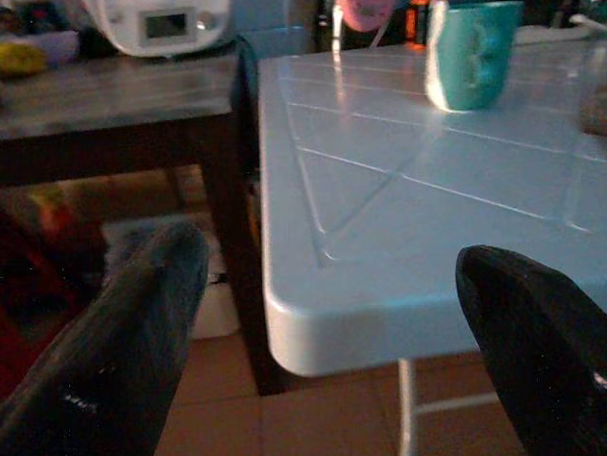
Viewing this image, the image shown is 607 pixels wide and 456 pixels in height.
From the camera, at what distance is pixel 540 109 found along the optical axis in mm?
383

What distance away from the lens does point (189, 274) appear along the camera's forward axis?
8.8 centimetres

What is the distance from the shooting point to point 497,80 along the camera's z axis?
0.363 metres

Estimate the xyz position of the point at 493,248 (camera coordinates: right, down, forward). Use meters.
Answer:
(0.047, 0.005, 0.095)

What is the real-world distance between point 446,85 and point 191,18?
2.095 ft

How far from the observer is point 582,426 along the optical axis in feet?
0.198

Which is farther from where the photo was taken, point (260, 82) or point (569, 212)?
point (260, 82)

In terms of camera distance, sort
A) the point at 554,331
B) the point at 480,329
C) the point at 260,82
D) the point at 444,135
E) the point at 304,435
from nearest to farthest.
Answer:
1. the point at 554,331
2. the point at 480,329
3. the point at 444,135
4. the point at 260,82
5. the point at 304,435

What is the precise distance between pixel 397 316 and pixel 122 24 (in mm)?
889

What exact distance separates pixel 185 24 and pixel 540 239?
0.820 metres

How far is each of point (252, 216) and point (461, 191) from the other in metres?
0.459

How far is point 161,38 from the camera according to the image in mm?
799

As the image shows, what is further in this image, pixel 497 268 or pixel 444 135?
pixel 444 135

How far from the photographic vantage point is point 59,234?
1091 mm

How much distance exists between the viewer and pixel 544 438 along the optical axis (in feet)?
0.224

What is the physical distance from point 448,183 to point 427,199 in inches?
1.13

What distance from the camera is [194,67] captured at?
725mm

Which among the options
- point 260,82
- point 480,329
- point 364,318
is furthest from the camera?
point 260,82

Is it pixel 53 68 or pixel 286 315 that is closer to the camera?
pixel 286 315

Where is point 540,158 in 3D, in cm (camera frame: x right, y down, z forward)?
(17.9, -5.3, 28.8)

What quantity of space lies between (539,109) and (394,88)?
172mm

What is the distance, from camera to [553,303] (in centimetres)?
6.9

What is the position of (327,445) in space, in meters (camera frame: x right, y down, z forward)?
(0.054, 0.471, 0.833)
